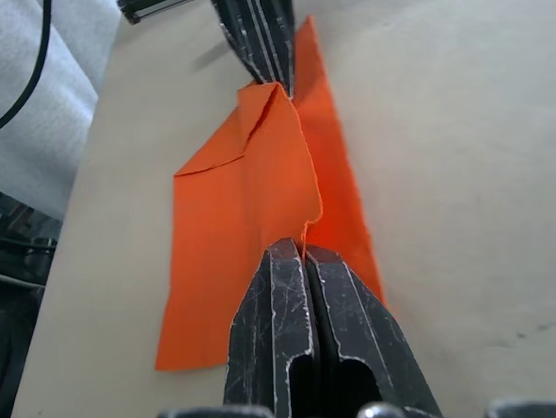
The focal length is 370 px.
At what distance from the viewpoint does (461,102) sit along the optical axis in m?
0.118

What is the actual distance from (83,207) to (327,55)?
5.45 inches

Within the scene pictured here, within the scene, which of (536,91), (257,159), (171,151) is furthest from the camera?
(171,151)

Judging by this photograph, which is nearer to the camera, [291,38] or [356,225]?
[356,225]

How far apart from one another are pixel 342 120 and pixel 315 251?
63 mm

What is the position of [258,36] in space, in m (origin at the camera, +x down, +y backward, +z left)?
(-0.066, -0.141, 0.008)

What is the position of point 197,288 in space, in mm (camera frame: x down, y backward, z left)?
(27, -123, 27)

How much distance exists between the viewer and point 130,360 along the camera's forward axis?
0.409ft

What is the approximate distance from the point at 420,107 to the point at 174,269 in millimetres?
103

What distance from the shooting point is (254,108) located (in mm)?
147

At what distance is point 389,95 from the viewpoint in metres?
0.132

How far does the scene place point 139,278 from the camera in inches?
5.66

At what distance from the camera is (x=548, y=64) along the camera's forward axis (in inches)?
4.39

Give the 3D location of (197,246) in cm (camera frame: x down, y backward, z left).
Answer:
(1.3, -13.2, 2.9)

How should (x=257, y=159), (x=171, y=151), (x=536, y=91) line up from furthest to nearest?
(x=171, y=151) > (x=257, y=159) > (x=536, y=91)

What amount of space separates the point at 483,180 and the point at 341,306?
0.206 ft

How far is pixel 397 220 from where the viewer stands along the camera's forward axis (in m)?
0.107

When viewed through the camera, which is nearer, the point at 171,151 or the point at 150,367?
the point at 150,367

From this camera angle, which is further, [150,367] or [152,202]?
[152,202]

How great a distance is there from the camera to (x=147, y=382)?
117 millimetres

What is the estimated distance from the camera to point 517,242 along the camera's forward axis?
9.1cm

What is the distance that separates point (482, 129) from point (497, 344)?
6.2 cm
